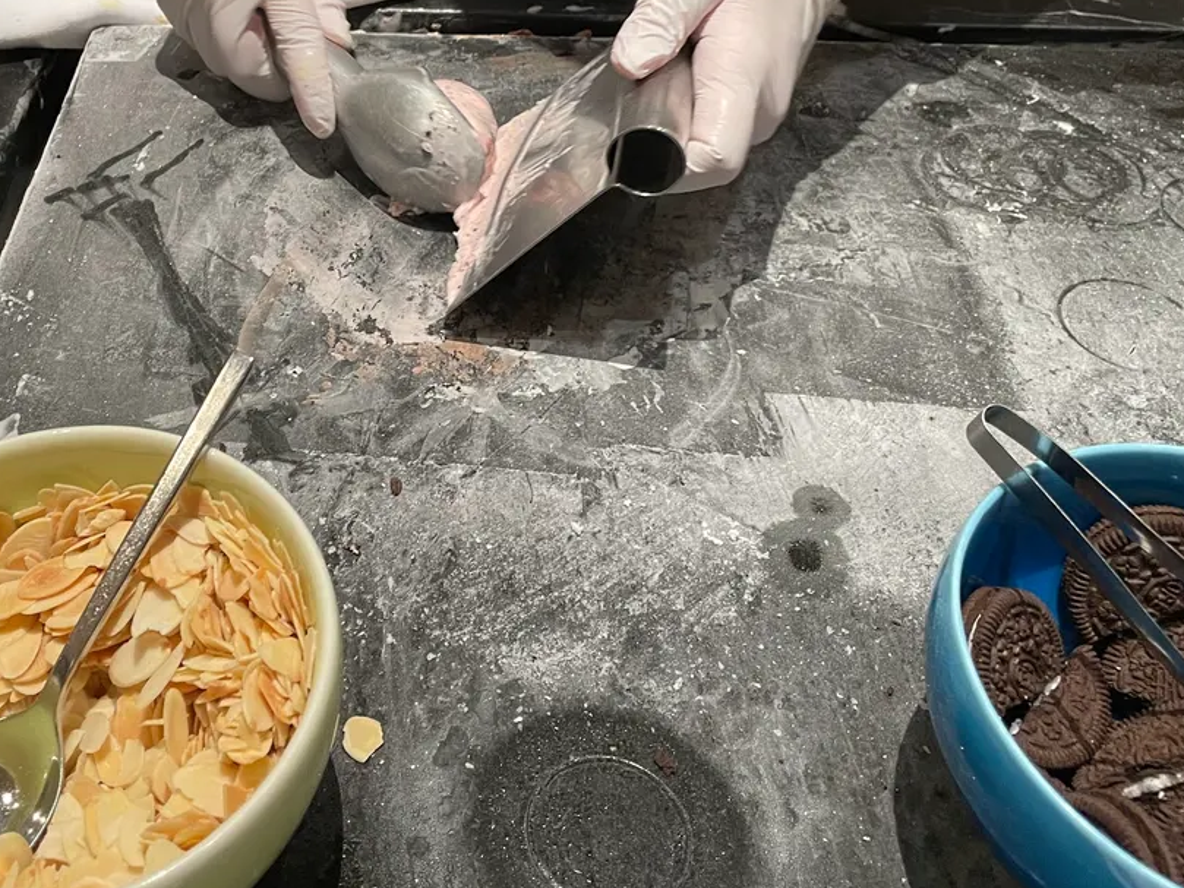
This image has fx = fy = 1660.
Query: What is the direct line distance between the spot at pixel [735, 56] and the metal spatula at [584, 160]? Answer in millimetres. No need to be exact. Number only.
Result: 96
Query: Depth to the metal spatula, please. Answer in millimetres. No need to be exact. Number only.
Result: 645
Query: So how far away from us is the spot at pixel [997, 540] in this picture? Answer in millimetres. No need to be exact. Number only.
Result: 506
